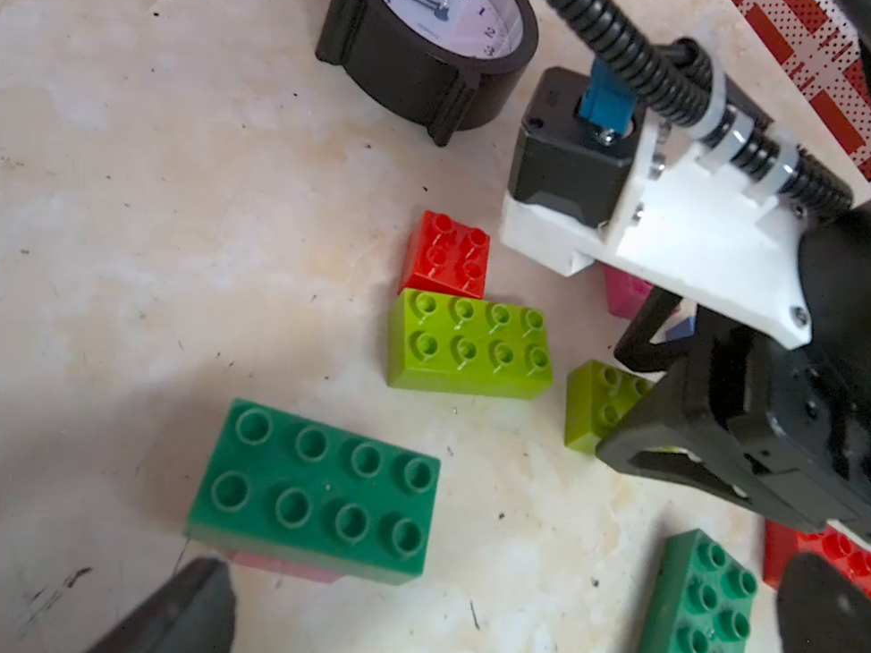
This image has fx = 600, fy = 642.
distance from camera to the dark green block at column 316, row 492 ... 6.5 in
